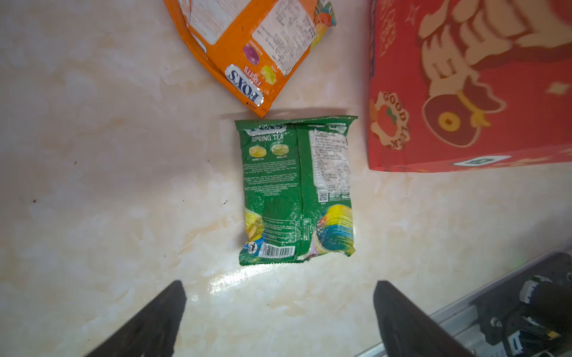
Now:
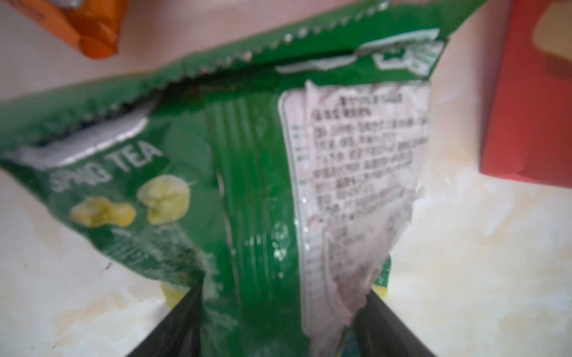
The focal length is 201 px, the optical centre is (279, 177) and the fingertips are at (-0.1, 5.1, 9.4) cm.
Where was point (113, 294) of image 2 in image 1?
[223, 218]
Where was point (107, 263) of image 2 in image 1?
[225, 200]
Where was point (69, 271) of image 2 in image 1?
[205, 204]
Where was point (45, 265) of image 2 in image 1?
[193, 201]
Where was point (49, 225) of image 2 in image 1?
[204, 180]
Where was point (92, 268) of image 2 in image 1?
[217, 203]
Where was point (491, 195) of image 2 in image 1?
[374, 177]
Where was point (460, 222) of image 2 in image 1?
[365, 188]
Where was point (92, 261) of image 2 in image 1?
[218, 199]
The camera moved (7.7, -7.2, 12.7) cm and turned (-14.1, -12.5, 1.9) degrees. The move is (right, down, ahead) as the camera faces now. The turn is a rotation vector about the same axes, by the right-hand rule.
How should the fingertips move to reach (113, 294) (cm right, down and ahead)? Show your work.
In image 1: (223, 218)
Lens distortion: small
With the camera's turn undone = (223, 218) rotated by (14.1, 12.5, -1.9) degrees = (270, 168)
Parallax in x = 270 - 113 = 157 px
Pixels from centre = 270 - 279 = -9 px
Depth = (focal length * move right - pixels from centre * move ahead) / parallax = (201 * 7.7 - (-9) * 12.7) / 157 = (1547.7 - (-114.3)) / 157 = 1662 / 157 = 10.6 cm
Right of the camera ≈ -8.8 cm
Down from the camera ≈ 5.8 cm
From the fingertips = (right, down, depth) - fingertips = (-8.8, 5.8, 10.6) - (-0.1, 5.1, 9.4) = (-8.7, 0.7, 1.2) cm
Between the fingers? no
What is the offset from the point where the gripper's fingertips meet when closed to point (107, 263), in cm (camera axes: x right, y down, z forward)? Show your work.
In image 1: (225, 200)
Lens distortion: small
With the camera's turn undone = (225, 200) rotated by (14.1, 12.5, -1.9) degrees = (270, 151)
Parallax in x = 270 - 107 = 163 px
Pixels from centre = 270 - 279 = -9 px
Depth = (focal length * move right - pixels from centre * move ahead) / parallax = (201 * 7.7 - (-9) * 12.7) / 163 = (1547.7 - (-114.3)) / 163 = 1662 / 163 = 10.2 cm
Right of the camera ≈ -8.7 cm
Down from the camera ≈ 4.1 cm
From the fingertips = (right, down, depth) - fingertips = (-8.7, 4.1, 10.2) - (-0.1, 5.1, 9.4) = (-8.6, -1.0, 0.8) cm
Between the fingers? no
